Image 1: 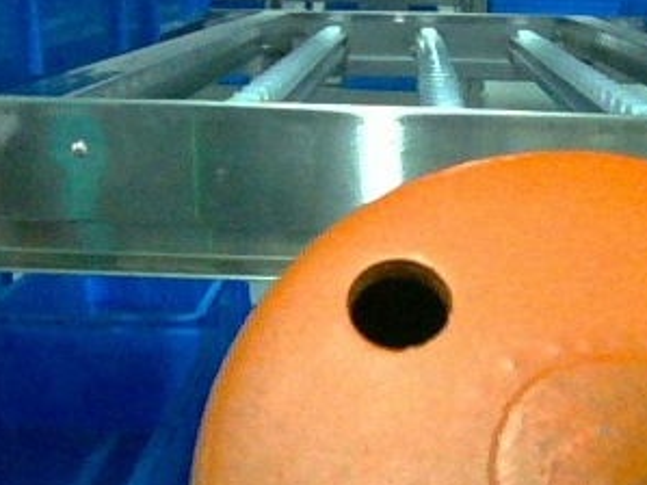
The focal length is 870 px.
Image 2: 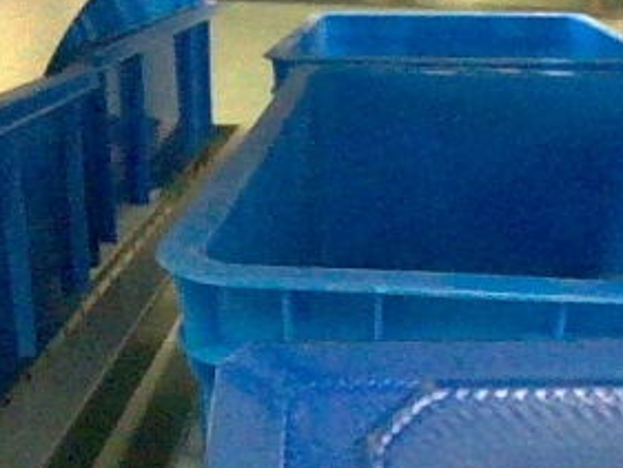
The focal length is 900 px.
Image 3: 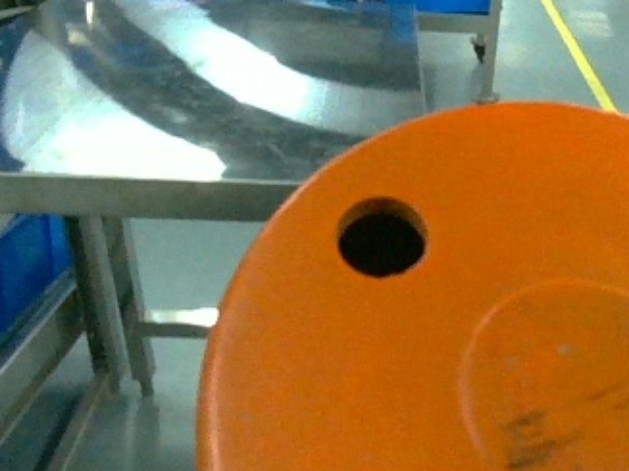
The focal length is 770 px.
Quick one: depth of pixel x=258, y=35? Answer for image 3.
40.4 inches
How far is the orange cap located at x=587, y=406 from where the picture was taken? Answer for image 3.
2.7 inches
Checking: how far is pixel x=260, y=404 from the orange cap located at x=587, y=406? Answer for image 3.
1.2 inches
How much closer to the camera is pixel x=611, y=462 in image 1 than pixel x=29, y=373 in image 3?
48.3 inches
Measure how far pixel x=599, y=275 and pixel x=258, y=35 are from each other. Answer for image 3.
39.0 inches
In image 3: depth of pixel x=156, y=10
45.1 inches
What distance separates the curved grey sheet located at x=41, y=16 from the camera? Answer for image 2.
23.2 inches
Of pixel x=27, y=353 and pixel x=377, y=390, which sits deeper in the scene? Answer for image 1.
pixel x=27, y=353
